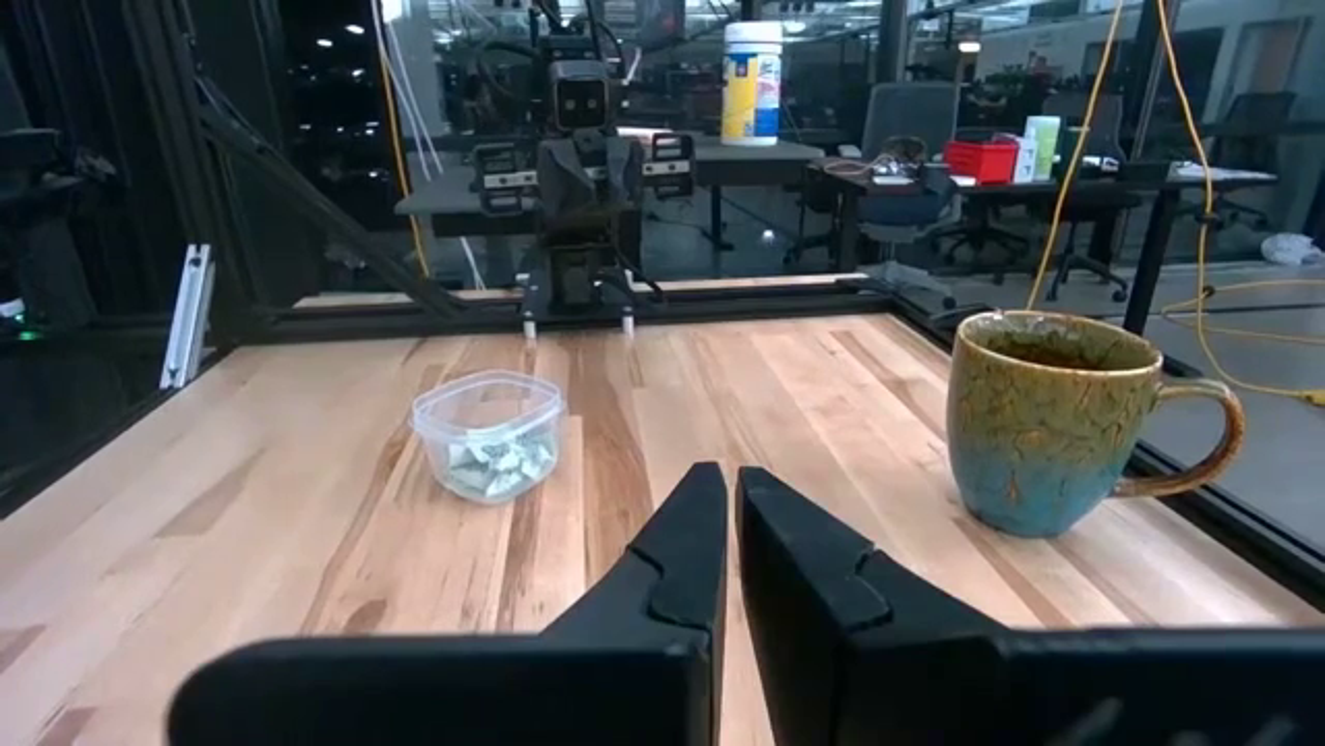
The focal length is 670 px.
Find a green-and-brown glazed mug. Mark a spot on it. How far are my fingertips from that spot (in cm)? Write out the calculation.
Where the fingertips would meet: pixel (740, 490), depth ≈ 10.9 cm
Green-and-brown glazed mug: pixel (1056, 386), depth ≈ 33.7 cm
Ahead = object depth − fingertip depth = 33.7 − 10.9 = 22.8 cm
Right of the fingertips ≈ 18.2 cm
Down from the fingertips ≈ -1.3 cm
Total distance = √(ahead² + right² + down²) = √(22.8² + 18.2² + (-1.3)²) = 29.2 cm
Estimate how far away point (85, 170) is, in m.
0.738
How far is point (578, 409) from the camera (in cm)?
55.8
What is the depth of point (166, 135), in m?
0.594
